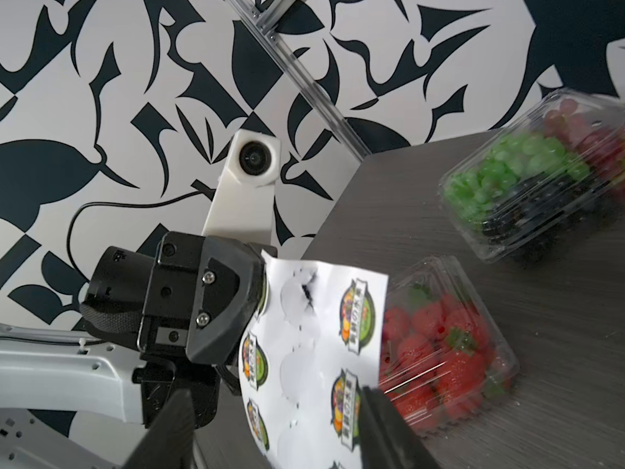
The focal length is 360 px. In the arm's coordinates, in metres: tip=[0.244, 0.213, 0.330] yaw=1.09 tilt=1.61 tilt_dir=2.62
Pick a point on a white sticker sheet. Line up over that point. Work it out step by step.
White sticker sheet: at (305, 375)
Where the gripper would land: (326, 437)
Gap right in the image ≈ -0.002 m
Gap up in the image ≈ 0.017 m
Image right, in the arm's axes = (cos(yaw), sin(yaw)) = (cos(1.09), sin(1.09)) = (0.462, 0.887)
Image up, in the arm's axes = (-sin(yaw), cos(yaw)) = (-0.887, 0.462)
Move = gap right · image right + gap up · image up = -0.002 · (0.462, 0.887) + 0.017 · (-0.887, 0.462) = (-0.016, 0.006) m
Goal = tip + move = (0.244, 0.213) + (-0.016, 0.006) = (0.228, 0.219) m
Distance to move = √((-0.016)² + 0.006²) = 0.017 m
Lined up before the move (within 0.02 m)? 0.017 < 0.02, so yes
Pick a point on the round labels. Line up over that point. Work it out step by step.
Round labels: at (354, 309)
Where the gripper would land: (326, 437)
Gap right in the image ≈ 0.027 m
Gap up in the image ≈ 0.014 m
Image right, in the arm's axes = (cos(yaw), sin(yaw)) = (cos(1.09), sin(1.09)) = (0.462, 0.887)
Image up, in the arm's axes = (-sin(yaw), cos(yaw)) = (-0.887, 0.462)
Move = gap right · image right + gap up · image up = 0.027 · (0.462, 0.887) + 0.014 · (-0.887, 0.462) = (0.000, 0.030) m
Goal = tip + move = (0.244, 0.213) + (0.000, 0.030) = (0.244, 0.243) m
Distance to move = √(0.000² + 0.030²) = 0.030 m
Lined up before the move (within 0.02 m)? 0.030 ≥ 0.02, so no
